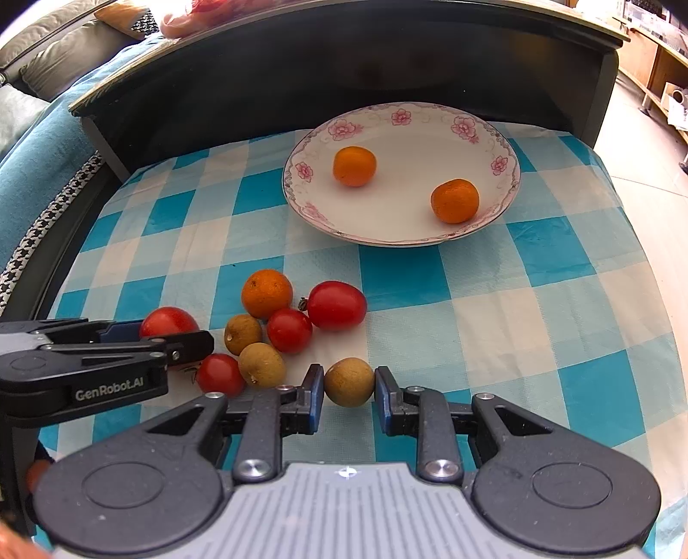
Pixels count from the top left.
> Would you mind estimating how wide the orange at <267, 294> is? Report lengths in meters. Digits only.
0.033
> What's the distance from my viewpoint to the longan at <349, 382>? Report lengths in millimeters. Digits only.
131
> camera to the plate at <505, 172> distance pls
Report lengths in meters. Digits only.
0.203
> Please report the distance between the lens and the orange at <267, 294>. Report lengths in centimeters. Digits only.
19.1
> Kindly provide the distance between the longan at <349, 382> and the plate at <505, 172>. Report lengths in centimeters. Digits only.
18.8
